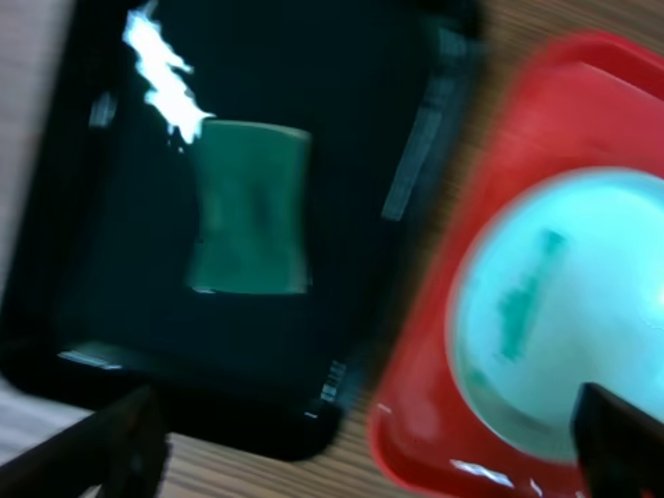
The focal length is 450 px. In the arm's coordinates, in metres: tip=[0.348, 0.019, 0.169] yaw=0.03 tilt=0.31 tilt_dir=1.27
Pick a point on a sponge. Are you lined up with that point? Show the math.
Sponge: at (251, 208)
Spot straight below the gripper: (339, 257)
Offset right in the picture ≈ -0.050 m
Offset up in the picture ≈ 0.030 m
Picture right, in the arm's axes = (cos(yaw), sin(yaw)) = (cos(0.03), sin(0.03)) = (1.000, 0.030)
Picture up, in the arm's axes = (-sin(yaw), cos(yaw)) = (-0.030, 1.000)
Move = offset right × picture right + offset up × picture up = -0.050 × (1.000, 0.030) + 0.030 × (-0.030, 1.000) = (-0.051, 0.028) m
Target = tip + move = (0.348, 0.019) + (-0.051, 0.028) = (0.297, 0.047) m
Distance to move = √((-0.051)² + 0.028²) = 0.058 m
Lined up (within 0.02 m)? 0.058 ≥ 0.02, so no
